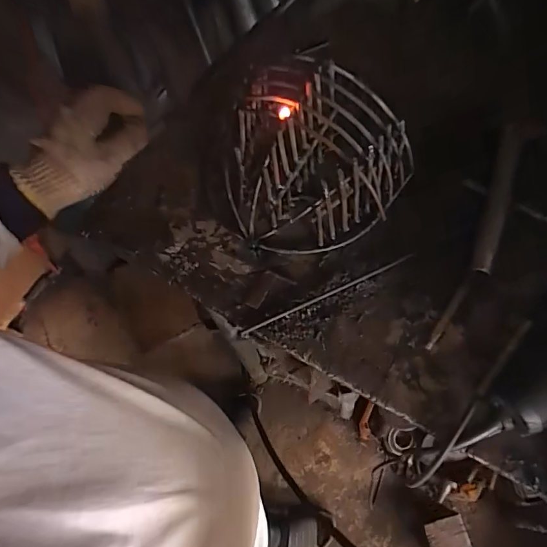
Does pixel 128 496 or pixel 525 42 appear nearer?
pixel 128 496

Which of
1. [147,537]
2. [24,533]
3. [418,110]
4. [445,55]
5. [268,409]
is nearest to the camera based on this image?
[24,533]

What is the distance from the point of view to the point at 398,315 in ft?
1.462

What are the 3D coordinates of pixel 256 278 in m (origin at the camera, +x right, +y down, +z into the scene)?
(-0.015, 0.006, 0.478)

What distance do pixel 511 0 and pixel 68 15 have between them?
0.881 m

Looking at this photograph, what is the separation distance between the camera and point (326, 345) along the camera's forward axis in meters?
0.439

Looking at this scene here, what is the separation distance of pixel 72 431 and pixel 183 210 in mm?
309

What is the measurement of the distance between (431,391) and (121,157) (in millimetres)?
388

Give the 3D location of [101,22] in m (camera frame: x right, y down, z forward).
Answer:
(-0.344, -0.514, 0.963)

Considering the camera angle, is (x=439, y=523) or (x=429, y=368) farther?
(x=439, y=523)

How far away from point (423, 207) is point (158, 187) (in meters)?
0.327

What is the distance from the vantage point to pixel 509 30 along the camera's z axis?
2.120 feet

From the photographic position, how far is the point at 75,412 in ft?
0.902

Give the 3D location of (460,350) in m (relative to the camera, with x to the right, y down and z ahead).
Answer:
(0.196, 0.081, 0.422)

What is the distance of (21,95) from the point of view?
45.91 inches

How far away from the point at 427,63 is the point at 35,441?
71.6 centimetres

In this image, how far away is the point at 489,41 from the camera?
25.76 inches

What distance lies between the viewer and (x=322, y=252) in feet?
1.595

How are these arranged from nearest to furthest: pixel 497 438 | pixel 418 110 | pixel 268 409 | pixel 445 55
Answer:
pixel 497 438 < pixel 445 55 < pixel 418 110 < pixel 268 409

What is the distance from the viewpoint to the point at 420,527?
1.065 meters

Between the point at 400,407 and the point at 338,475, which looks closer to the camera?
the point at 400,407

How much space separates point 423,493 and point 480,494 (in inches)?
5.81

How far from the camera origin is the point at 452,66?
2.277 ft
